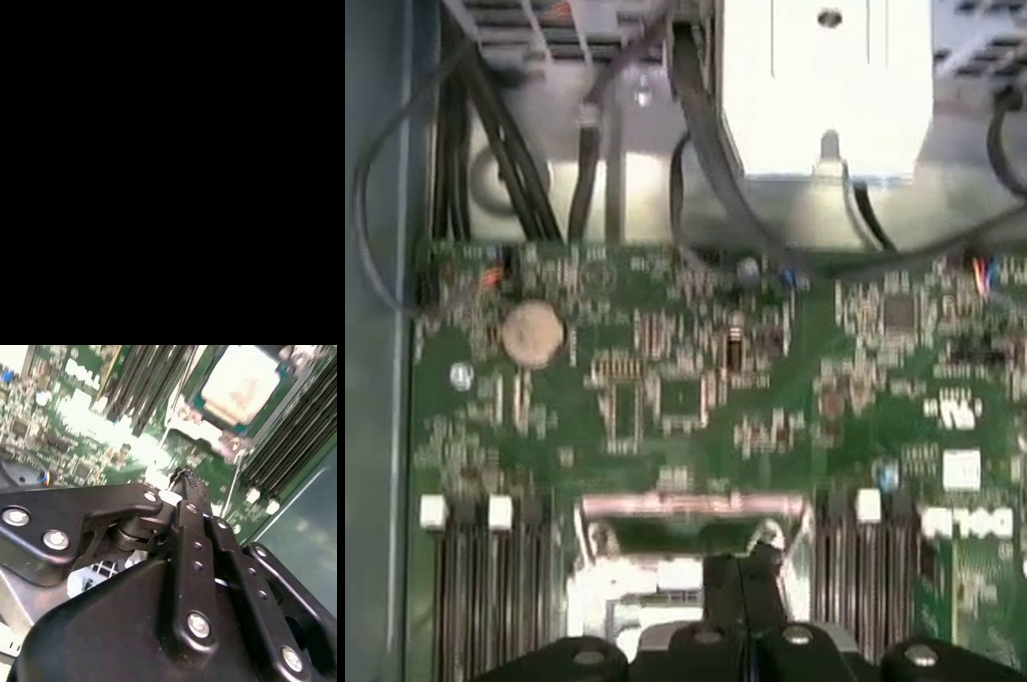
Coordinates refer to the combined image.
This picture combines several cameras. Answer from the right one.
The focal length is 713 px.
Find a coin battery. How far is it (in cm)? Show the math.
Position in the image: (534, 328)
Opposite edges: (512, 359), (552, 306)
Size in the image = sqrt((552 - 512)**2 + (359 - 306)**2) = 66 px
True size ~ 2.1 cm
Depth = focal length * true size / size in the image = 713 * 2.1 / 66 = 22.7 cm
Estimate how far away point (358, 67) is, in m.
0.19
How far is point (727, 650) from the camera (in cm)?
10.7
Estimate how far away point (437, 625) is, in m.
0.23
